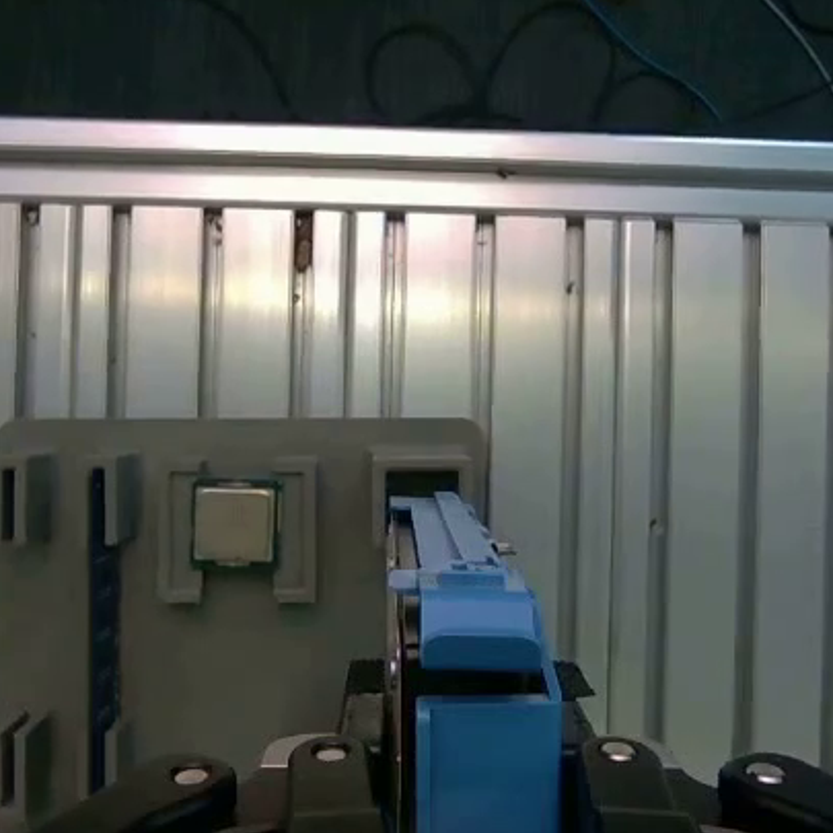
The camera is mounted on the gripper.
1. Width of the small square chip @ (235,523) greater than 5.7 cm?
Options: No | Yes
No
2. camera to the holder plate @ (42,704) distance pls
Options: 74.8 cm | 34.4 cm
34.4 cm
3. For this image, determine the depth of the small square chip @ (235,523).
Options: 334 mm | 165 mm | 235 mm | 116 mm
334 mm
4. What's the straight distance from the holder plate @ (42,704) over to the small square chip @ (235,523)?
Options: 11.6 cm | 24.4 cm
11.6 cm
